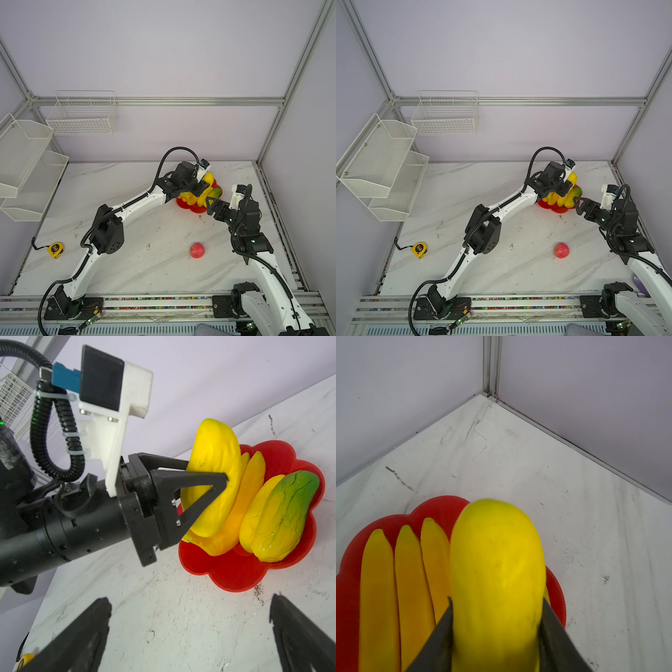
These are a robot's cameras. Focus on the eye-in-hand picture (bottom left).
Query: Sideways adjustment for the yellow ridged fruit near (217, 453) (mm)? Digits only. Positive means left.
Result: -30
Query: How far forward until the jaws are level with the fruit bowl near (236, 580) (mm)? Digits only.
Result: 122
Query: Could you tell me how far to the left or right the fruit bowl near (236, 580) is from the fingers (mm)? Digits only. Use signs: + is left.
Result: -70
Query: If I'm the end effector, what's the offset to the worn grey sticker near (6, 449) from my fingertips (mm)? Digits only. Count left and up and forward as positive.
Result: 114, 59, 60
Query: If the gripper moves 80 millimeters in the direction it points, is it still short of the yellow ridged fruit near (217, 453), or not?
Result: Yep
